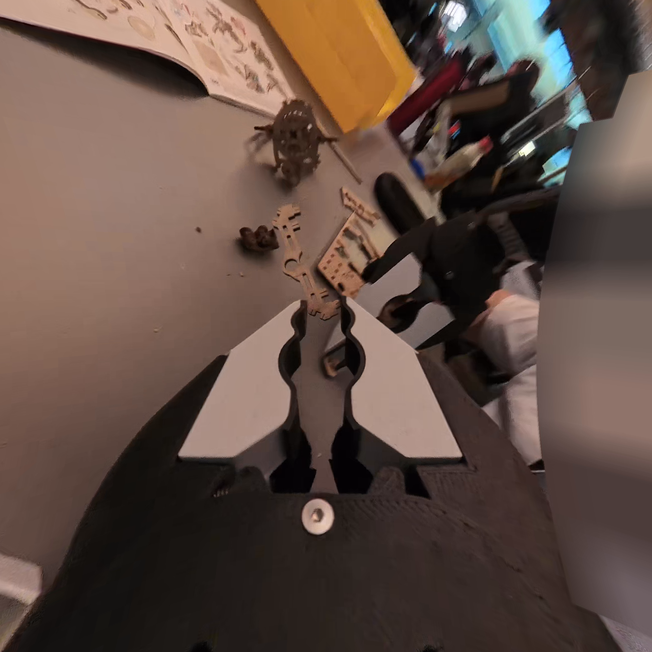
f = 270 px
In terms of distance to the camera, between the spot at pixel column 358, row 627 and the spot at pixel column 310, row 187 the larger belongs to the spot at pixel column 310, row 187.
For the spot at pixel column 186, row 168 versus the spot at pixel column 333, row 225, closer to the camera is the spot at pixel column 186, row 168.
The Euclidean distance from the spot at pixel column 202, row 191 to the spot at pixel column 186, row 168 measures 0.7 inches.
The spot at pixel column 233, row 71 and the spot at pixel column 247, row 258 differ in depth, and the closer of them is the spot at pixel column 247, row 258.
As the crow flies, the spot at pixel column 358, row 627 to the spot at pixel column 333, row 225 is 12.3 inches.
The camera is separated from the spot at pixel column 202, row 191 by 7.8 inches.
